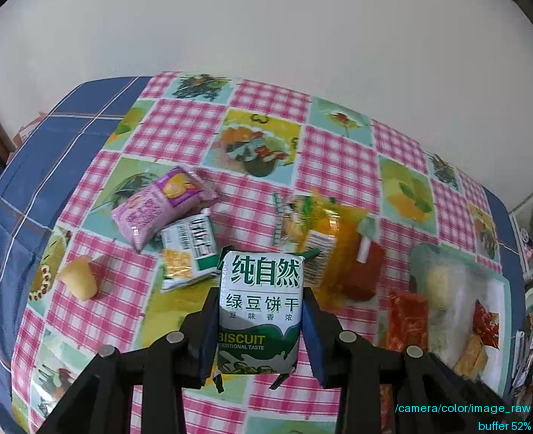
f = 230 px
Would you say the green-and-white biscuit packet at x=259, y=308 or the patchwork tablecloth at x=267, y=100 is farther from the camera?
patchwork tablecloth

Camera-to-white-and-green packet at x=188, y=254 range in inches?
7.8

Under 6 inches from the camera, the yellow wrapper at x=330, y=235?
no

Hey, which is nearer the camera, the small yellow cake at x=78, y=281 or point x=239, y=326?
point x=239, y=326

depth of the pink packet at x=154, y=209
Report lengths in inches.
8.2

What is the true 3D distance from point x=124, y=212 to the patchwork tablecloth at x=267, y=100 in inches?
10.7

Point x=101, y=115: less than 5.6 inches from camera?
no

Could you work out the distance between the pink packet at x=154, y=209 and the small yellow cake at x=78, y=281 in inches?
4.3

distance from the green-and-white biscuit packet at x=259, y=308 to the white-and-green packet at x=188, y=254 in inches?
4.7

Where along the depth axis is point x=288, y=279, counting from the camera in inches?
4.1

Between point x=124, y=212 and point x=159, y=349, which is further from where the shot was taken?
point x=124, y=212

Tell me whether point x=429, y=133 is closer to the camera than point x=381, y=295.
no

